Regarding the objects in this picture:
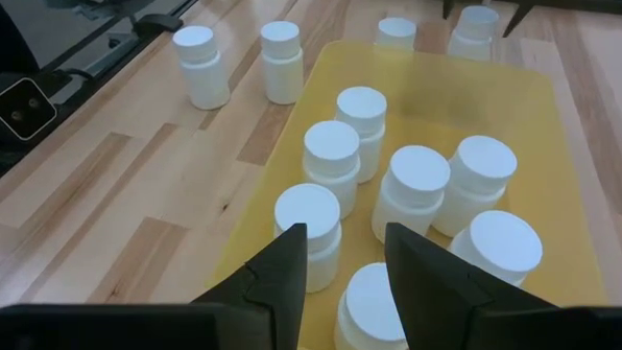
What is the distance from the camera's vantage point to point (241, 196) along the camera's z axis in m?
0.277

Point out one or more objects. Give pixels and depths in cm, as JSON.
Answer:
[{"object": "upright white pill bottle", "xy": [477, 24], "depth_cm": 32.1}]

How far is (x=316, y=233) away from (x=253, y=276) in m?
0.106

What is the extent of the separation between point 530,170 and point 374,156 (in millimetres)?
119

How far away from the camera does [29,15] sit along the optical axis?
4.829ft

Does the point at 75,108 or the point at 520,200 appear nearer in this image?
the point at 520,200

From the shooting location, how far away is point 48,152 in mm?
308

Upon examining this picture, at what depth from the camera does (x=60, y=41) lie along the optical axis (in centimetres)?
157.5

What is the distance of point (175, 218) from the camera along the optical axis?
0.263 meters

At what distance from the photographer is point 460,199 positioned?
215 mm

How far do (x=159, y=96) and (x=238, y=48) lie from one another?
11.7 centimetres

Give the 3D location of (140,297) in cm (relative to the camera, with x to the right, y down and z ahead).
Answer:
(-11.3, 8.1, 22.5)

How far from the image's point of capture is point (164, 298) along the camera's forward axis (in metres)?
0.224

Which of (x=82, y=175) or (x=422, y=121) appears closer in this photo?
(x=82, y=175)

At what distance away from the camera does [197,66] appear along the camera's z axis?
1.011 feet

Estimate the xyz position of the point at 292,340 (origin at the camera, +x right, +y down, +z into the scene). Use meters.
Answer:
(-0.004, 0.039, 0.079)

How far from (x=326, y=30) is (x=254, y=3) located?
130mm

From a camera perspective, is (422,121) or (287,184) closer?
(287,184)
